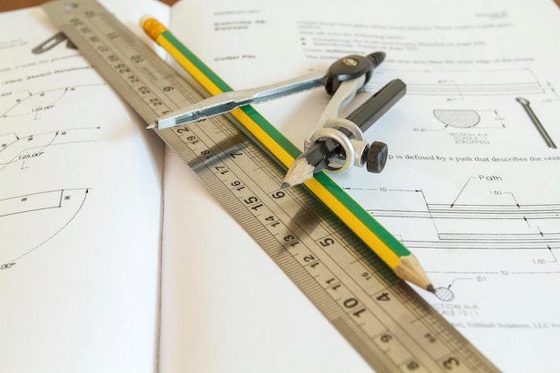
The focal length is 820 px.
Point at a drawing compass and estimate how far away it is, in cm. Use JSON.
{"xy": [327, 122], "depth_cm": 28.3}
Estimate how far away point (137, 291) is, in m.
0.27
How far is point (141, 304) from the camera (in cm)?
26.3
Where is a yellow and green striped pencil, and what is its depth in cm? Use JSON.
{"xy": [288, 156], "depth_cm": 28.2}
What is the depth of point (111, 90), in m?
0.33
